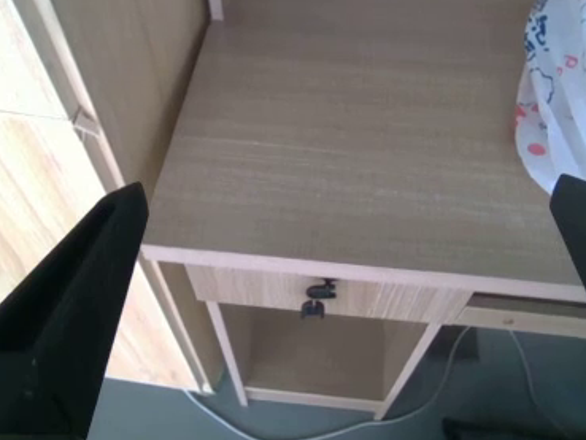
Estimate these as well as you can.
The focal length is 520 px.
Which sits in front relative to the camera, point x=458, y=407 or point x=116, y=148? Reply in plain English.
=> Point x=116, y=148 is in front.
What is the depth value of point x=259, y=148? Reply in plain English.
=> It's 21 inches away.
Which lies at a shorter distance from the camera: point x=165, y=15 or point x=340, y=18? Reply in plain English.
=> Point x=165, y=15 is nearer the lens.
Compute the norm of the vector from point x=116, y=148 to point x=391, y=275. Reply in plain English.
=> Best guess: 10 inches.
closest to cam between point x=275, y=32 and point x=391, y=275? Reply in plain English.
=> Point x=391, y=275.
